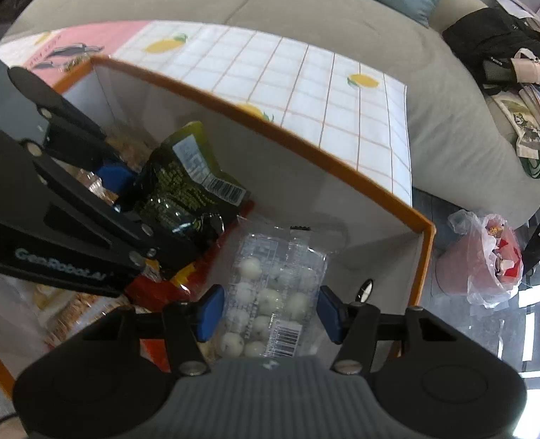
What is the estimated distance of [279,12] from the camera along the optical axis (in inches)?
17.16

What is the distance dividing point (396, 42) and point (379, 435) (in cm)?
66.2

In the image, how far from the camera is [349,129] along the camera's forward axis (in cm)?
30.7

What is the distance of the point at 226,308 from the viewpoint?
12.7cm

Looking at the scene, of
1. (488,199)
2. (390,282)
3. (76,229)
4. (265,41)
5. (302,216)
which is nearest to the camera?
(76,229)

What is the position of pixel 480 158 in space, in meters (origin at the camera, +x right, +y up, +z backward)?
(0.502, 0.152, -0.470)

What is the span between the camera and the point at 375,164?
29.0 cm

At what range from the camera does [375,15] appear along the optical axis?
510 mm

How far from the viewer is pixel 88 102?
17.6cm

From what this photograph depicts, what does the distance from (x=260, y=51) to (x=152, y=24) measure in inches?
9.39

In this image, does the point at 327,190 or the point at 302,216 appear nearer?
the point at 327,190

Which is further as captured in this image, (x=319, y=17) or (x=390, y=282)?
(x=319, y=17)

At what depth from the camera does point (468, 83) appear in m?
0.486

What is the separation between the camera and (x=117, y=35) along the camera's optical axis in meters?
0.342

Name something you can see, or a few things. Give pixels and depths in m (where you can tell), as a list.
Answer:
- dark green snack packet [179,188]: 0.149 m
- black bag [497,54]
- lined pink waste bin [487,266]: 0.460 m

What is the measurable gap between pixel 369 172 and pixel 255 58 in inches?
9.30

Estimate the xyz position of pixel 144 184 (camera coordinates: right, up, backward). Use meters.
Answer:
(-0.073, 0.021, -0.142)

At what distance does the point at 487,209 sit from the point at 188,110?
76.1 centimetres
